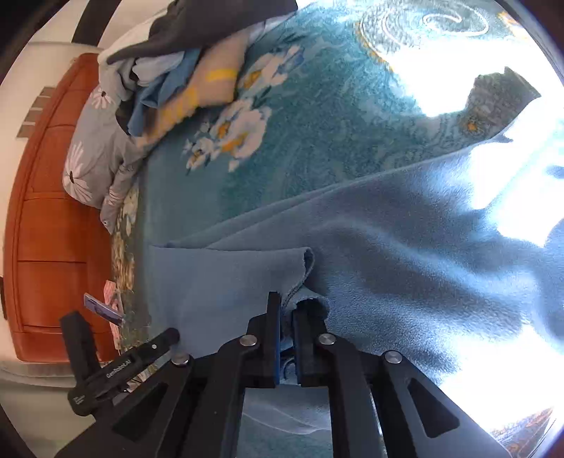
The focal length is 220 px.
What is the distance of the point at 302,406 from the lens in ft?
0.40

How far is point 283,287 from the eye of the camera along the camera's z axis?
5.35 inches

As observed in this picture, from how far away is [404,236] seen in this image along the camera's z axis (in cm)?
10.1

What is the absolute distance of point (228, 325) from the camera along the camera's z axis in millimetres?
171

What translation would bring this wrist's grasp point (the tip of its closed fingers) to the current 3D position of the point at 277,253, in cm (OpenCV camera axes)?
(-0.4, -2.9, 1.3)

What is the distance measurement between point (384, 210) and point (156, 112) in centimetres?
34.2

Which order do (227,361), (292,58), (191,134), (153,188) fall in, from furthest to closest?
(153,188)
(191,134)
(292,58)
(227,361)

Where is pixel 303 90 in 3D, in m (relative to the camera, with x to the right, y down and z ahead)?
(0.019, -0.134, 0.157)

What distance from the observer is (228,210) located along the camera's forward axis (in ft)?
0.68

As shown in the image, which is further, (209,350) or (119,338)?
(119,338)

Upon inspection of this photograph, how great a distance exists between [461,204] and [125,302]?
0.75 meters

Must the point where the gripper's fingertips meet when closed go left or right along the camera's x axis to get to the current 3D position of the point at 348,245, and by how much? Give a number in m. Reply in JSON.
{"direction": "right", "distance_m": 0.037}

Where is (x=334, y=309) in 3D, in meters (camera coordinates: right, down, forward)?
(0.031, 0.039, 0.119)

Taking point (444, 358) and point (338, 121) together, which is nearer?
point (444, 358)

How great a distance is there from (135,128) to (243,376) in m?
0.38

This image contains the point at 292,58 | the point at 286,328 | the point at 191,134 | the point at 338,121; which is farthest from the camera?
the point at 191,134

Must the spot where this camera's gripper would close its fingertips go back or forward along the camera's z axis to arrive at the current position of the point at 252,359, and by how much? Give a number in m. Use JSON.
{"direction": "back", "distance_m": 0.057}

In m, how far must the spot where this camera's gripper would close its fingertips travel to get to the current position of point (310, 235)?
0.04

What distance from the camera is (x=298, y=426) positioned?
12.3 cm

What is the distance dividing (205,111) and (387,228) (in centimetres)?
28.8

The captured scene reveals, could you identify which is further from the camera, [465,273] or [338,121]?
[338,121]

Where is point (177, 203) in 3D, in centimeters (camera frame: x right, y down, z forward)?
(-15.0, -5.5, 28.4)

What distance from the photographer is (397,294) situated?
99 millimetres

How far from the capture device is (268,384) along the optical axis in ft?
0.21

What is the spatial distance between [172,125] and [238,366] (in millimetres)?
315

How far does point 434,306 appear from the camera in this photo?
86 millimetres

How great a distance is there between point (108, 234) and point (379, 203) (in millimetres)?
881
